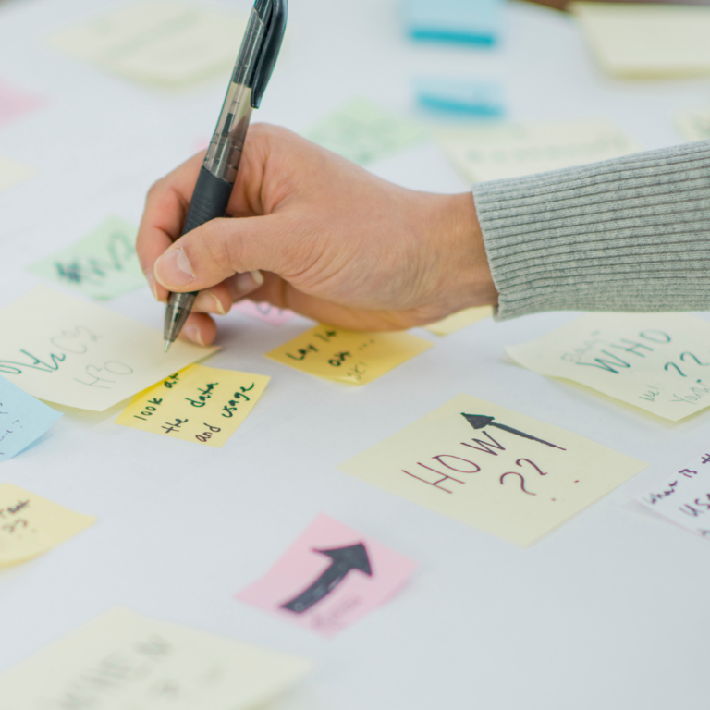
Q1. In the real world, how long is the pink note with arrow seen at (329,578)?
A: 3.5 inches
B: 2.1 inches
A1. B: 2.1 inches

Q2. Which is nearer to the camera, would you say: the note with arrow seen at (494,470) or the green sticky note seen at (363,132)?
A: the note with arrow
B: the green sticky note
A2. A: the note with arrow

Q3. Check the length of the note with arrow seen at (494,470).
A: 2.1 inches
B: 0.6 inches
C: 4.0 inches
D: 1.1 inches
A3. C: 4.0 inches

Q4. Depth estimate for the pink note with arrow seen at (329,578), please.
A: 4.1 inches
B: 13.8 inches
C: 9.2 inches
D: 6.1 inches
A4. B: 13.8 inches

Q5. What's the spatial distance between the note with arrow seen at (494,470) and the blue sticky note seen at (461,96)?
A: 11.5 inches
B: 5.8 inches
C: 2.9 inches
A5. A: 11.5 inches

